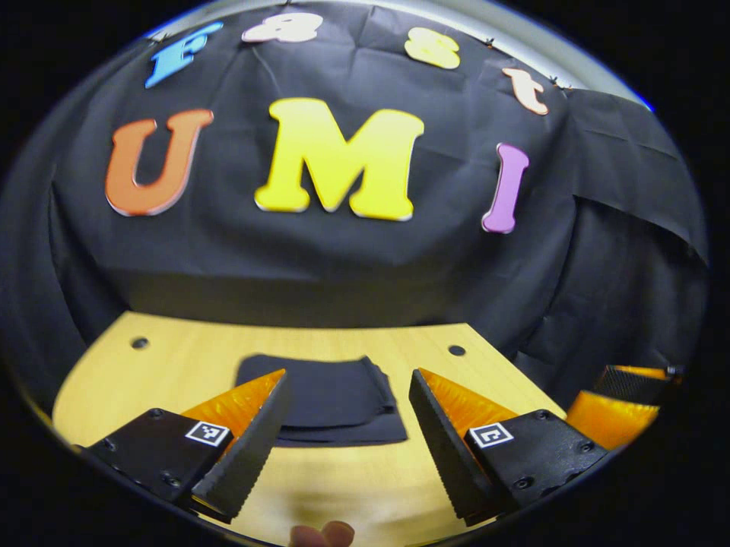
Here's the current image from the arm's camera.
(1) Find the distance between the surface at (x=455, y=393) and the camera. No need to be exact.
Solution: The surface at (x=455, y=393) sits about 10cm away.
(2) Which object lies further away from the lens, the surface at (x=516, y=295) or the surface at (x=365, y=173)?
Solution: The more distant is the surface at (x=516, y=295).
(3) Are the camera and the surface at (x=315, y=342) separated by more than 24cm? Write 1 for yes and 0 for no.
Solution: 1
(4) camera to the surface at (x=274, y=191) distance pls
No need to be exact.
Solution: I'd estimate 46cm.
